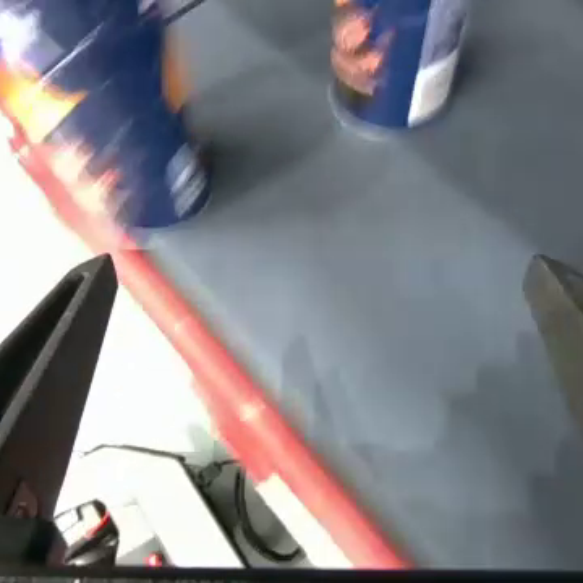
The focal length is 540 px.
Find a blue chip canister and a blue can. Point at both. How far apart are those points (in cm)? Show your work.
Blue chip canister: at (395, 34), depth ≈ 23.7 cm
Blue can: at (78, 73), depth ≈ 17.9 cm
Gap in the image plane ≈ 12.6 cm
Depth gap = 23.7 - 17.9 = 5.8 cm
Distance = √(gap in the image plane² + depth gap²) = √(12.6² + 5.8²) = 13.9 cm
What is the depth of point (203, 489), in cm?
98.8
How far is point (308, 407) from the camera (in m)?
0.237
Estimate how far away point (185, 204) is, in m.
0.269
